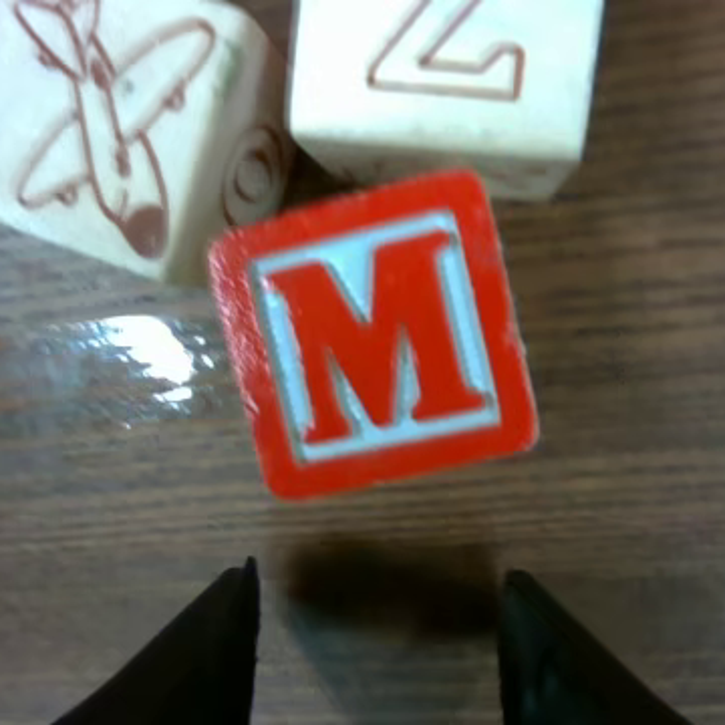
Please give the horizontal and the vertical move that line up the jaws with the aeroplane cube at (127, 150).
Left by 2.7cm, up by 6.3cm.
Move the jaws to point at the white cube at (440, 83): how far each way?
Right by 0.6cm, up by 6.9cm.
Please tell me the depth of the aeroplane cube at (127, 150) as seen from the camera.
6.9cm.
